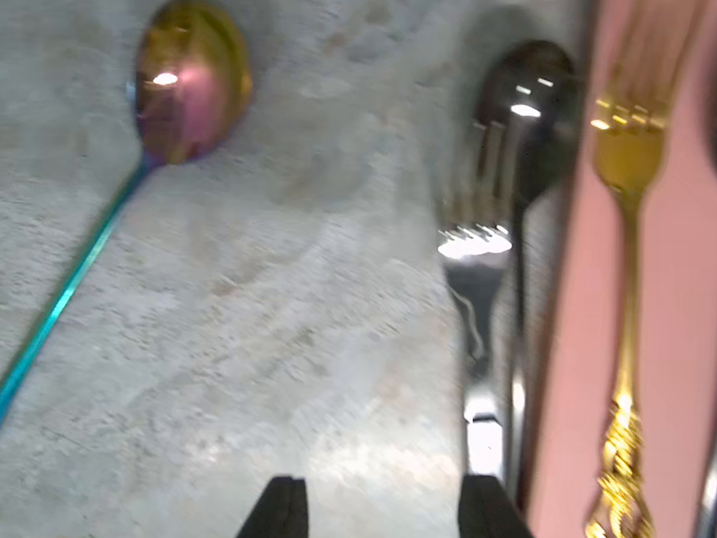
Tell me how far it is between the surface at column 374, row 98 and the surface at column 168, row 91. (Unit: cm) Around 6.8 centimetres.
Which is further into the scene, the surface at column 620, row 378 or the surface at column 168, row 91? The surface at column 620, row 378.
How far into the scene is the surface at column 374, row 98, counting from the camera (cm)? Around 17.0 centimetres.
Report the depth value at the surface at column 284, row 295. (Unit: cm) Around 18.4 centimetres.
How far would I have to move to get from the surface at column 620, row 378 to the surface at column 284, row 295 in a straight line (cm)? Around 13.1 centimetres.
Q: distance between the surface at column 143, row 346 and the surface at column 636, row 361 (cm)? Around 18.5 centimetres.
